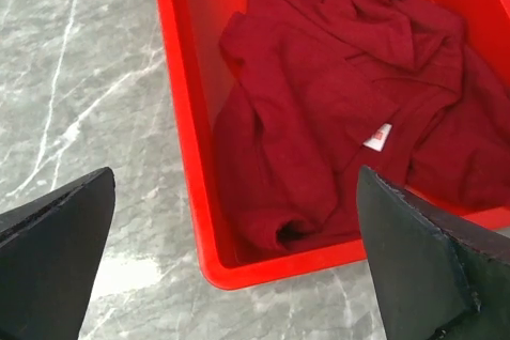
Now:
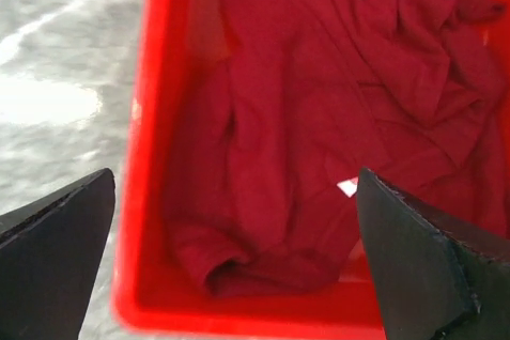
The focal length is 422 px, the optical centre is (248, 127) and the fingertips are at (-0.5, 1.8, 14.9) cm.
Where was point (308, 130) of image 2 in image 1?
[321, 109]
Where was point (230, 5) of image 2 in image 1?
[227, 42]
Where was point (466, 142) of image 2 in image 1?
[454, 72]
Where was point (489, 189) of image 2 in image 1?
[490, 95]
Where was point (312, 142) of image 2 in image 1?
[329, 118]
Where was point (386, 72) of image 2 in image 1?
[363, 42]
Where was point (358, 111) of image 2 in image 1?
[355, 80]
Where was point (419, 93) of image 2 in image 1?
[395, 47]
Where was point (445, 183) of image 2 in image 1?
[455, 109]
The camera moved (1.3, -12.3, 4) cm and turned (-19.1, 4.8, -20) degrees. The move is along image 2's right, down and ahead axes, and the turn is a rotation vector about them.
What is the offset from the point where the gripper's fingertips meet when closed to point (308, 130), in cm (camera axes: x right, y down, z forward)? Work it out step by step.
In image 1: (321, 109)
Lens distortion: small
With the camera's turn undone = (321, 109) rotated by (19.1, -4.8, 20) degrees = (316, -13)
Parallax in y = -13 − 130 = -143 px
Pixels from centre = -13 − 127 = -140 px
Depth = (focal length × move down − pixels from centre × move ahead) ÷ parallax = (422 × (-12.3) − (-140) × 4) ÷ (-143) = (-5190.6 − (-560)) ÷ (-143) = -4630.6 ÷ (-143) = 32.4 cm
Right of the camera = (x − centre x) × depth ÷ focal length = (308 − 248) × 32.4 ÷ 422 = 4.6 cm
Down from the camera = (y − centre y) × depth ÷ focal length = (130 − 127) × 32.4 ÷ 422 = 0.2 cm
Offset = (right, down, depth) − fingertips = (4.6, 0.2, 32.4) − (-0.5, 1.8, 14.9) = (5.1, -1.6, 17.5) cm
Between the fingers? no
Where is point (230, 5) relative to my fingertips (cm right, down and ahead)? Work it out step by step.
In image 1: (227, 42)
Lens distortion: small
With the camera's turn undone = (227, 42) rotated by (19.1, -4.8, 20) degrees = (248, -128)
Parallax in y = -128 − 5 = -133 px
Pixels from centre = -128 − 127 = -255 px
Depth = (focal length × move down − pixels from centre × move ahead) ÷ parallax = (422 × (-12.3) − (-255) × 4) ÷ (-133) = (-5190.6 − (-1020)) ÷ (-133) = -4170.6 ÷ (-133) = 31.4 cm
Right of the camera = (x − centre x) × depth ÷ focal length = (230 − 248) × 31.4 ÷ 422 = -1.3 cm
Down from the camera = (y − centre y) × depth ÷ focal length = (5 − 127) × 31.4 ÷ 422 = -9.1 cm
Offset = (right, down, depth) − fingertips = (-1.3, -9.1, 31.4) − (-0.5, 1.8, 14.9) = (-0.8, -10.9, 16.5) cm
Between the fingers? no
